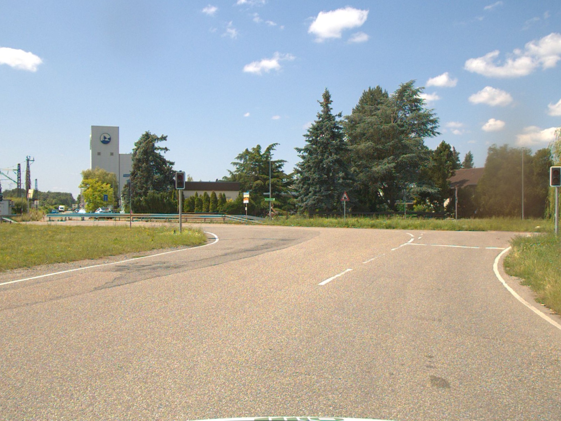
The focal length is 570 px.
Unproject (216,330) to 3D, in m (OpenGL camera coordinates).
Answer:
(-0.77, -1.38, -6.82)

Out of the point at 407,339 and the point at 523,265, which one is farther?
the point at 523,265

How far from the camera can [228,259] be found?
612 inches

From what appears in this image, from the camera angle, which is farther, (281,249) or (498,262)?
(281,249)

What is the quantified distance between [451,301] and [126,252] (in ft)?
37.9

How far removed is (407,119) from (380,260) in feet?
194

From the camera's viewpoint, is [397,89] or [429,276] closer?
[429,276]

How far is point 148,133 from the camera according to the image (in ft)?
231

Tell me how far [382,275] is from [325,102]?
2201 inches

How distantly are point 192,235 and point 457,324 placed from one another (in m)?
17.7

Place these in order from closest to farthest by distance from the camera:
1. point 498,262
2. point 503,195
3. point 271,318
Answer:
1. point 271,318
2. point 498,262
3. point 503,195

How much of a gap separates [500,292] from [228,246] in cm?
1138

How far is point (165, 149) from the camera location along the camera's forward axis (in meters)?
69.4

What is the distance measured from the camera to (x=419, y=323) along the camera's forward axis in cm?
753

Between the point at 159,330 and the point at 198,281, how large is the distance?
4.40 meters

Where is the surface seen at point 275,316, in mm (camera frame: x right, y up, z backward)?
(-77, -1397, -7805)

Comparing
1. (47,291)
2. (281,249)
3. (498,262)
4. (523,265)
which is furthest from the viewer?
(281,249)

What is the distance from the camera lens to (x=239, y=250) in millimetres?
18478

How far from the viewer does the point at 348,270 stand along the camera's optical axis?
13313 mm

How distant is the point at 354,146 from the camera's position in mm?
69849

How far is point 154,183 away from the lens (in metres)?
67.1

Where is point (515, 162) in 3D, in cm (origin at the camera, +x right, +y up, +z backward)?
(2870, 555, -6971)

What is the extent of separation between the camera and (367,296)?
9.76 meters
